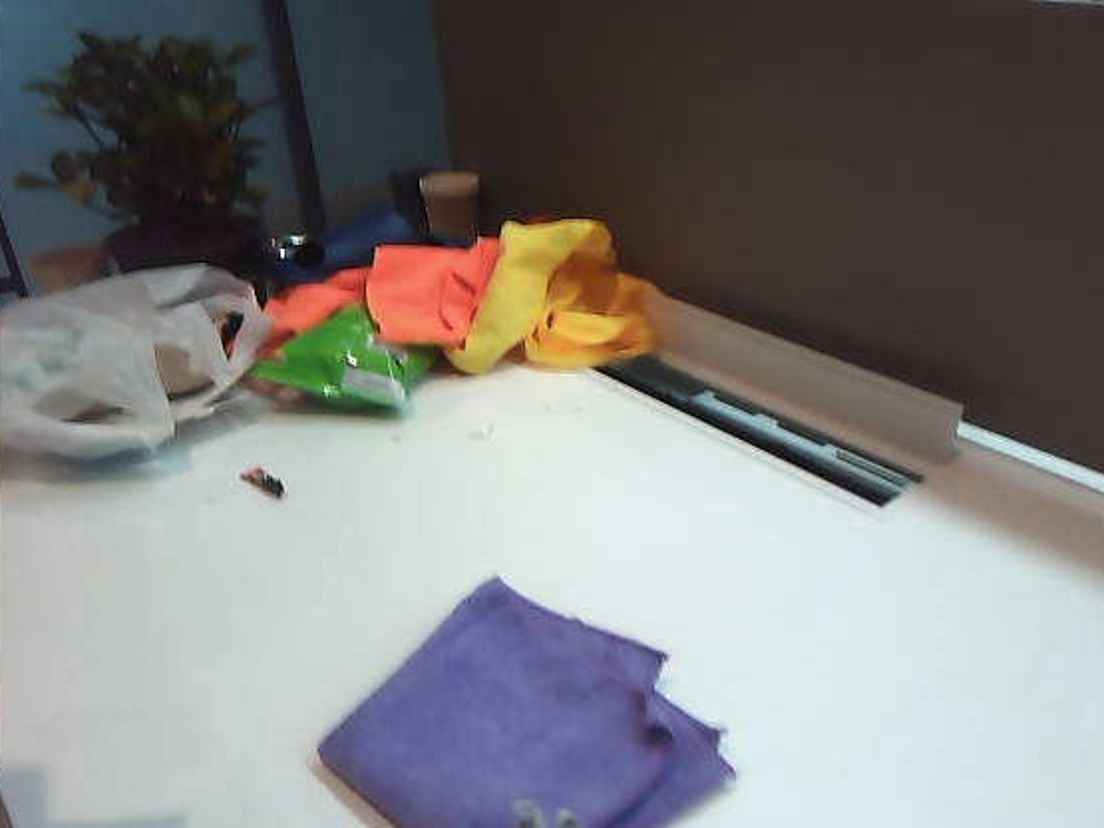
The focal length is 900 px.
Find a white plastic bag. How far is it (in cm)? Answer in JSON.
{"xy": [110, 357], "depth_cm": 70.7}
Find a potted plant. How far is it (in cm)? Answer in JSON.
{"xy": [160, 150], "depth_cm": 84.0}
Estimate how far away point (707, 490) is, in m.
0.714
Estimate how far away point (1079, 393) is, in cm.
66.7
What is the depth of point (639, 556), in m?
0.641
